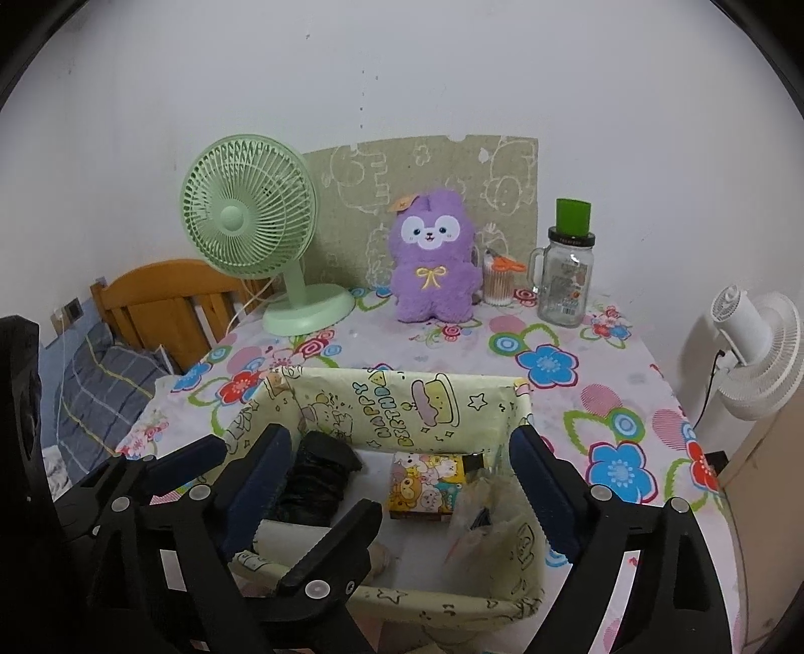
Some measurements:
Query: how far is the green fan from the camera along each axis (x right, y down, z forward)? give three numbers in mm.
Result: [-188, -179, 328]
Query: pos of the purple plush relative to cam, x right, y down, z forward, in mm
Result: [49, -93, 439]
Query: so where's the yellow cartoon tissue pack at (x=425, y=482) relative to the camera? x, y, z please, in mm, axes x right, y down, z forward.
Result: [19, 99, 206]
